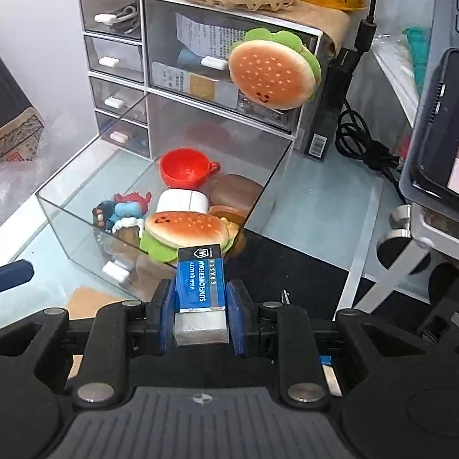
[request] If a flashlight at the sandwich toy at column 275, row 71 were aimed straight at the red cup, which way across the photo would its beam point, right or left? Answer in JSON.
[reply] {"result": "left"}
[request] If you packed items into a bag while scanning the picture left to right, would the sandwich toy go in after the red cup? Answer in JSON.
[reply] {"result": "yes"}
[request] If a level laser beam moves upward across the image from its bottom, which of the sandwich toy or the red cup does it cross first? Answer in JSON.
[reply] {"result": "the red cup"}
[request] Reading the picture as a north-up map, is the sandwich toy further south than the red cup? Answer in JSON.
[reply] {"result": "no"}
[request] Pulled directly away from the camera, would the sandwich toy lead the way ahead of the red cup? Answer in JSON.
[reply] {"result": "no"}
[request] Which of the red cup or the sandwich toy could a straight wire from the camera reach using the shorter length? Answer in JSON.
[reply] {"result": "the sandwich toy"}
